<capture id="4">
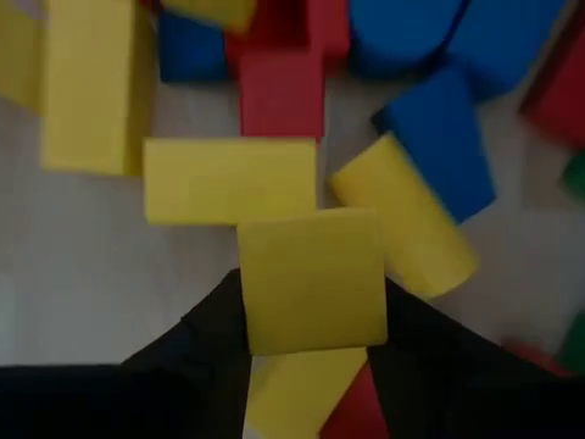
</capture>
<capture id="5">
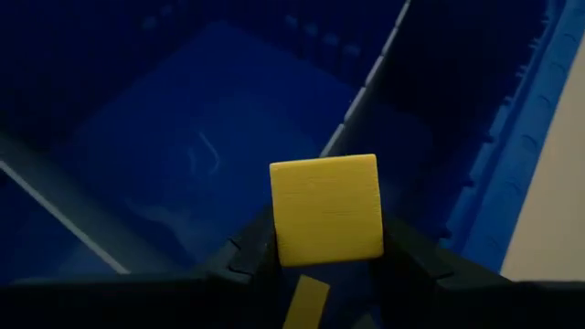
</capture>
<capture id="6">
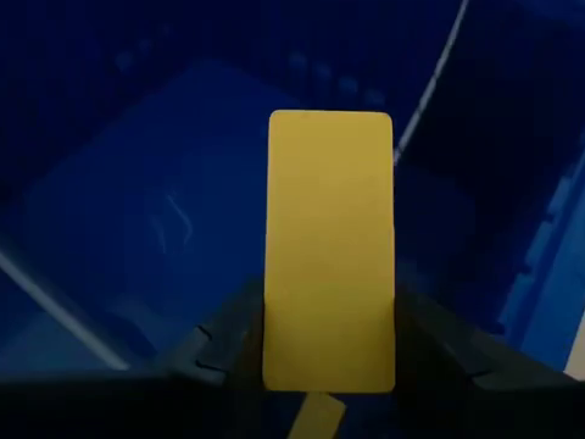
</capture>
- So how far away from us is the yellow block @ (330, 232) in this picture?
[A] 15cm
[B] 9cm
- B
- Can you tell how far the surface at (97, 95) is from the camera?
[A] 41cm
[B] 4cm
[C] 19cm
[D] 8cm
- A
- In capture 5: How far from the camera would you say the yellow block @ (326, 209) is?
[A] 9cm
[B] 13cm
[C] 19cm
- A
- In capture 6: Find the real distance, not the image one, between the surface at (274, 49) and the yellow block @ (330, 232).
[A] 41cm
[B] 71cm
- A
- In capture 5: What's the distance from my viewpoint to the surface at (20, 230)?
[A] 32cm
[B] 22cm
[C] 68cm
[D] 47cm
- A
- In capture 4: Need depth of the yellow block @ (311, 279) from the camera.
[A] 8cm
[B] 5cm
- A
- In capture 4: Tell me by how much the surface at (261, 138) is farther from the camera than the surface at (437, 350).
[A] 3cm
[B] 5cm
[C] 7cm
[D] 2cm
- C
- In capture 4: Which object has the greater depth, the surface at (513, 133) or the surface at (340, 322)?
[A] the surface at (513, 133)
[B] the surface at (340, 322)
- A
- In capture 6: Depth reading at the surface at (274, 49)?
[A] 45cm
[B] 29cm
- A
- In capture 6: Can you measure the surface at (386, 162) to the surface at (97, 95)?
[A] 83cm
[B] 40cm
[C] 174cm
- B
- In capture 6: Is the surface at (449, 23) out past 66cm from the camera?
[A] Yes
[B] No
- B
